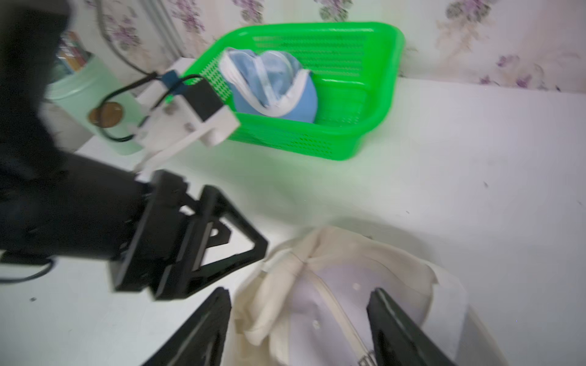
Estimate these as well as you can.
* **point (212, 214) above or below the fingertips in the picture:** above
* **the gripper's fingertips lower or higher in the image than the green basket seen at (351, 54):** lower
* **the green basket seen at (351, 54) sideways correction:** right 4.2 inches
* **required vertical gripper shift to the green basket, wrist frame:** up 4.6 inches
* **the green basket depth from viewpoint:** 15.8 inches
